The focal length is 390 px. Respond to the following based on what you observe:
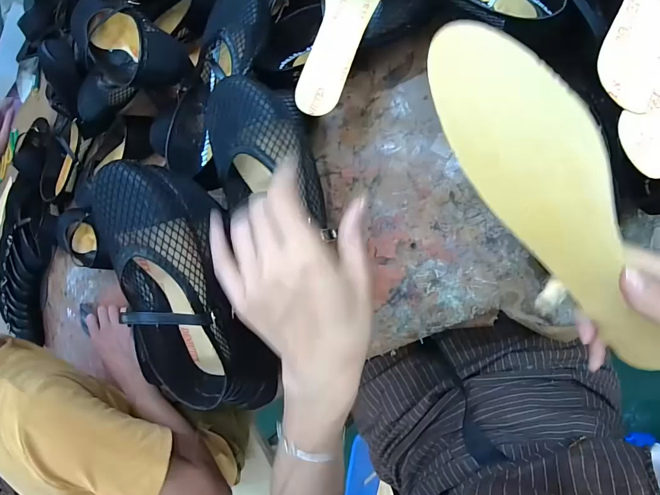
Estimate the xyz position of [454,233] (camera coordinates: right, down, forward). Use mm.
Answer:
(128, -15, 386)

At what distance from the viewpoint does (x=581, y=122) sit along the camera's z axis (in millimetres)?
140

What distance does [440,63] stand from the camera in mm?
172

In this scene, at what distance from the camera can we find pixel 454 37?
0.523ft

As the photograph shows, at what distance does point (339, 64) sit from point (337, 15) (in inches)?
2.26

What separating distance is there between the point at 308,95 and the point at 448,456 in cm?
40.9

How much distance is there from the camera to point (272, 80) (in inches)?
15.74

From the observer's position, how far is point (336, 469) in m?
0.277

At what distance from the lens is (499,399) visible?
37.7 cm

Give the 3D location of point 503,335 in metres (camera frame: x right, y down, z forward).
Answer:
(0.208, 0.109, 0.431)

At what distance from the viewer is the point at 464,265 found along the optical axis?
0.381 meters

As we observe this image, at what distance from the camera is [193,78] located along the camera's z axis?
1.376ft

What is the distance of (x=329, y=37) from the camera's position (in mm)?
357

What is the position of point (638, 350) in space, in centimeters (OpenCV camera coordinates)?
(19.5, 6.8, 18.5)

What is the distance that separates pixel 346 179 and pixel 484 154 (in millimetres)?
259
